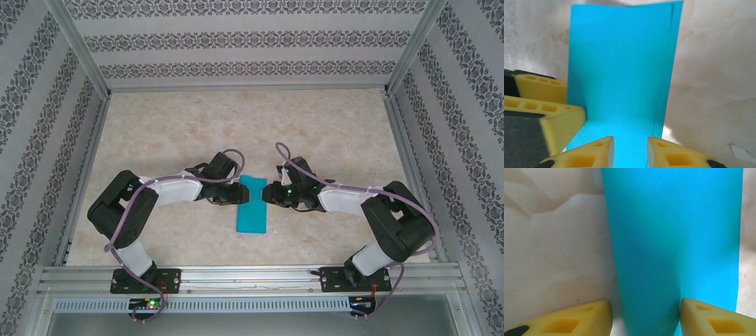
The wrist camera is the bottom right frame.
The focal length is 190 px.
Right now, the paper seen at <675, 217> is 4.7 centimetres from the gripper tips.
